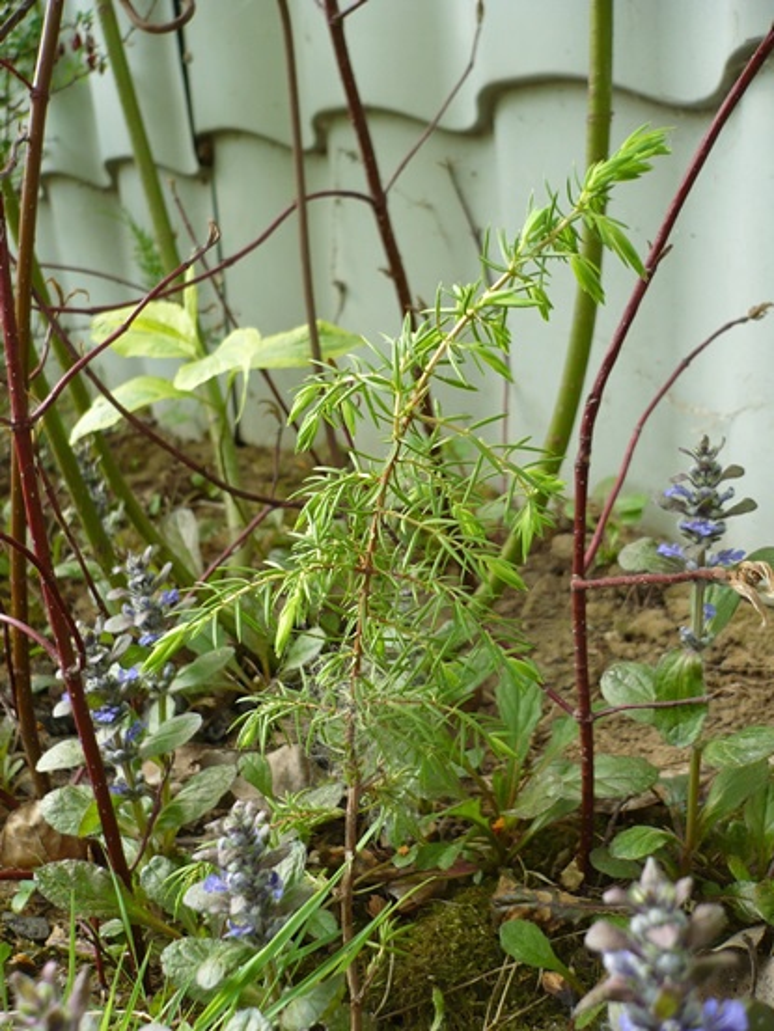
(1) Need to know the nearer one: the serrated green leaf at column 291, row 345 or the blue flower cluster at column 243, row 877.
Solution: The blue flower cluster.
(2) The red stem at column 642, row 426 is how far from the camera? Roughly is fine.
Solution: Approx. 81 centimeters.
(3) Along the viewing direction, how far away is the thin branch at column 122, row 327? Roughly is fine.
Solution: Approx. 75 centimeters.
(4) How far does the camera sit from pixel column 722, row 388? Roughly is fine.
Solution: Approx. 97 centimeters.
